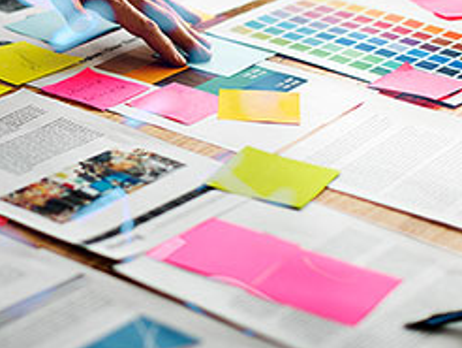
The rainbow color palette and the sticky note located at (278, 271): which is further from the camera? the rainbow color palette
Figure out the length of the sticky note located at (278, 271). around 136 mm
